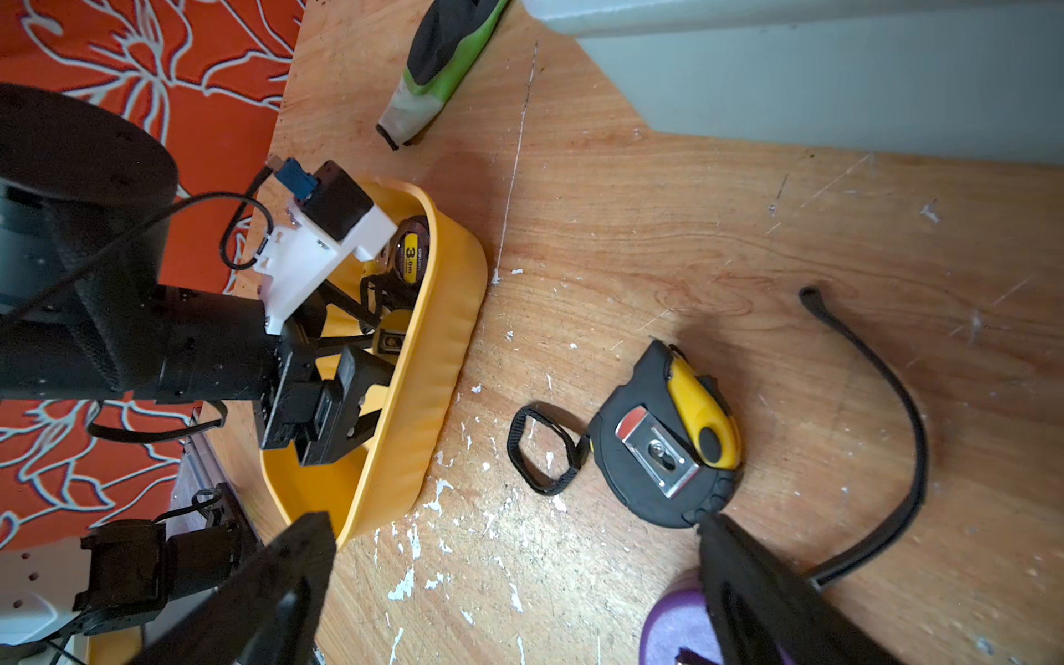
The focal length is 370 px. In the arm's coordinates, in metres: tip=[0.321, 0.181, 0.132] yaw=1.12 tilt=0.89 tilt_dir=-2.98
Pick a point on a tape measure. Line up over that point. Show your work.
Tape measure: at (412, 254)
Where the gripper would land: (637, 486)
Offset right in the image ≈ -0.157 m
Offset up in the image ≈ 0.138 m
Image right, in the arm's axes = (cos(yaw), sin(yaw)) = (cos(1.12), sin(1.12)) = (0.436, 0.900)
Image up, in the arm's axes = (-sin(yaw), cos(yaw)) = (-0.900, 0.436)
Move = offset right × image right + offset up × image up = -0.157 × (0.436, 0.900) + 0.138 × (-0.900, 0.436) = (-0.193, -0.081) m
New position = tip + move = (0.321, 0.181) + (-0.193, -0.081) = (0.128, 0.100) m
Distance to move = √((-0.193)² + (-0.081)²) = 0.209 m
Lined up already (within 0.02 m)? 0.209 ≥ 0.02, so no
